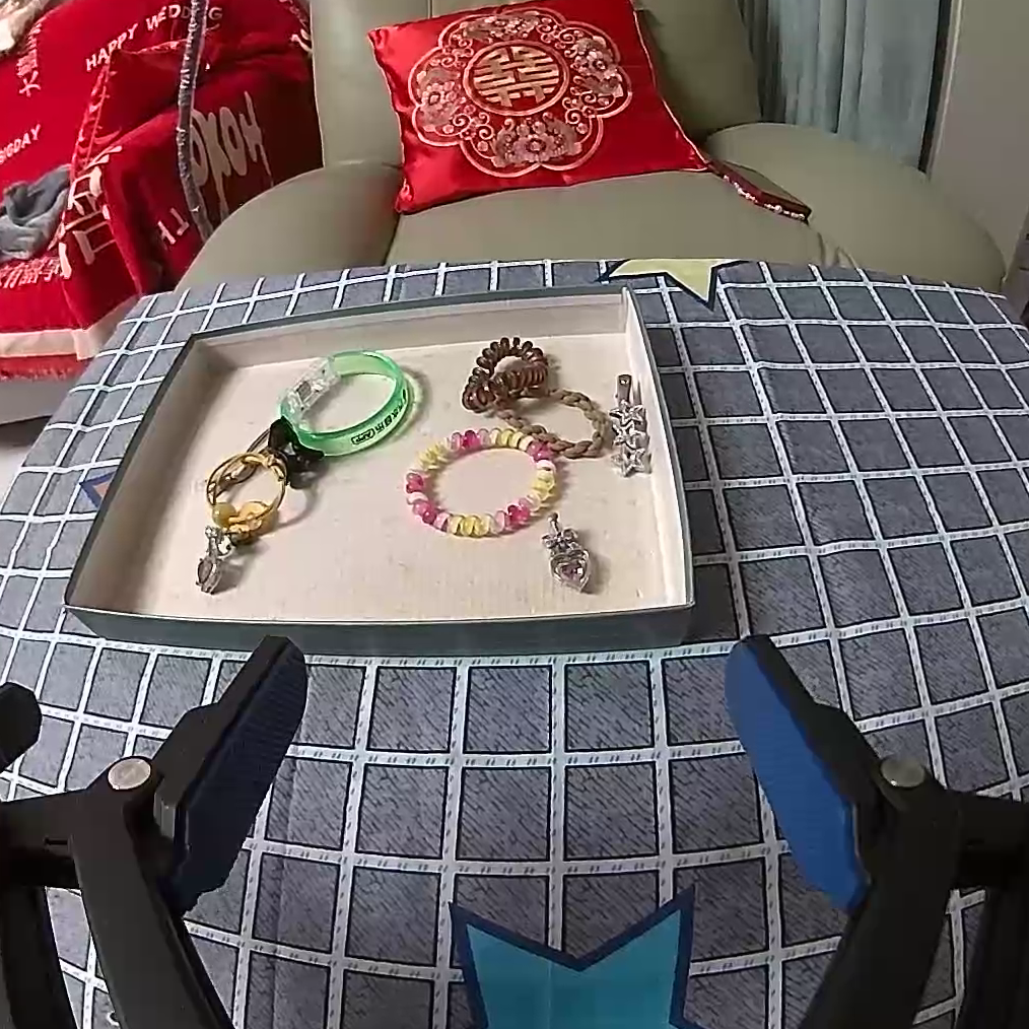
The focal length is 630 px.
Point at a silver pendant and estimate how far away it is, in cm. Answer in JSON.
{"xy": [571, 564], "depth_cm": 27.0}
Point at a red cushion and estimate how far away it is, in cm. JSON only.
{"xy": [538, 92], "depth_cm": 72.8}
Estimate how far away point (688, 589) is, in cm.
22.5
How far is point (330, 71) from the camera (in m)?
0.883
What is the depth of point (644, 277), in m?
0.418
